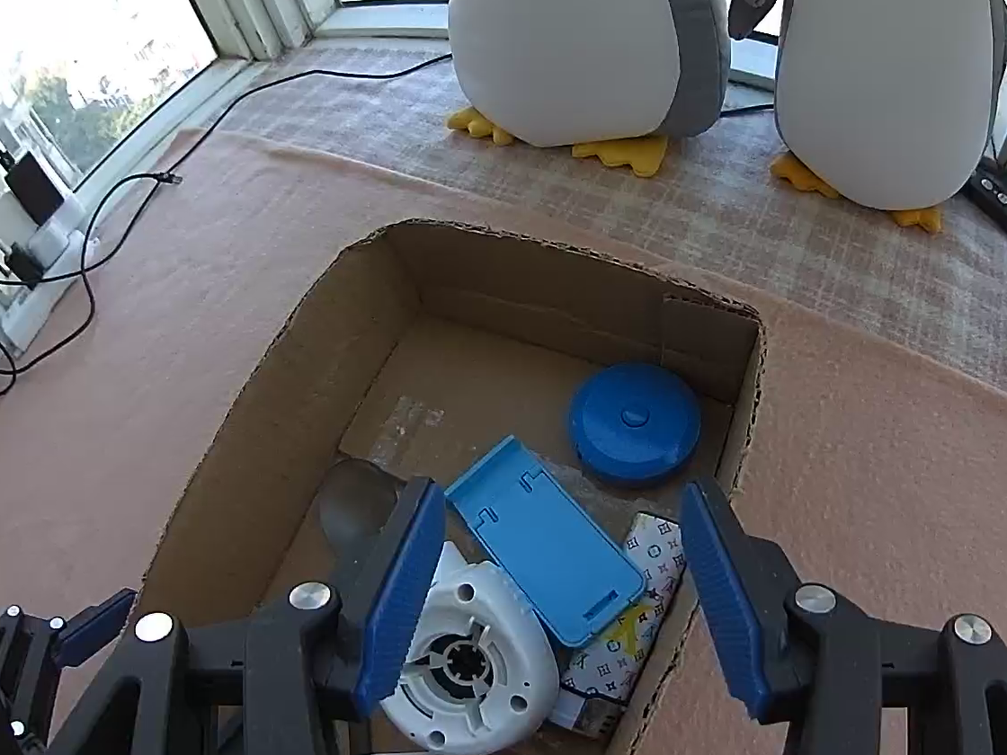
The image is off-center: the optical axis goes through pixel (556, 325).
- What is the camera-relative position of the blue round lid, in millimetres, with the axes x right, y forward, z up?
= (28, 203, -27)
